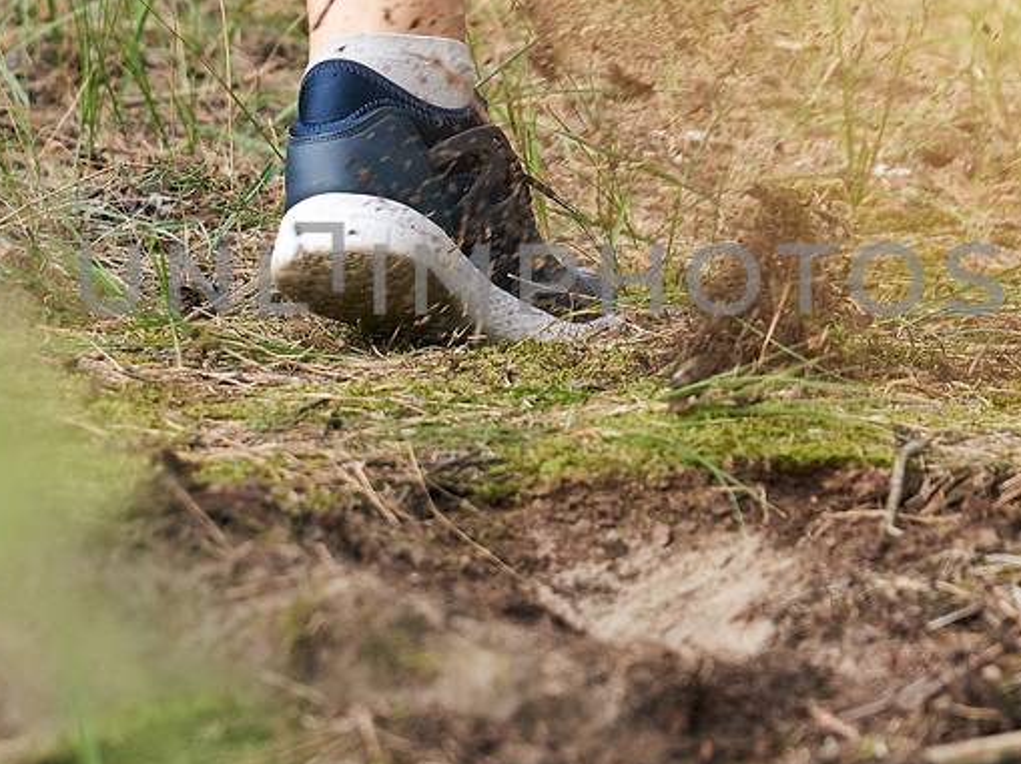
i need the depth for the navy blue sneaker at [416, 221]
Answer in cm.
147.8 centimeters.

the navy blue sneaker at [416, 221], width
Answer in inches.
4.5 inches.

